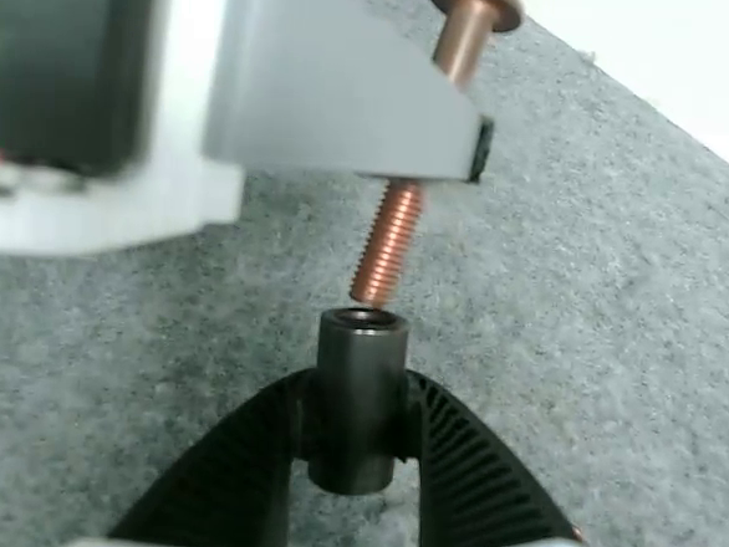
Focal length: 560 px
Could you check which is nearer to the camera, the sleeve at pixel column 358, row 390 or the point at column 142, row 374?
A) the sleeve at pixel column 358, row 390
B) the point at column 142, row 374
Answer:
A) the sleeve at pixel column 358, row 390
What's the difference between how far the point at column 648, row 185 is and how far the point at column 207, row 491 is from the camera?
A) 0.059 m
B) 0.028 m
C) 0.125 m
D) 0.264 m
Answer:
D) 0.264 m
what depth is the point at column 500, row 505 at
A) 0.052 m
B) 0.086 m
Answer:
B) 0.086 m
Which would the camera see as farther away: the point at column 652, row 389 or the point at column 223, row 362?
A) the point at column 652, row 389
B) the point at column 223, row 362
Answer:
A) the point at column 652, row 389
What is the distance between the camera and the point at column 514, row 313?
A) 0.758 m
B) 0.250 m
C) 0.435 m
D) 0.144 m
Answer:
B) 0.250 m
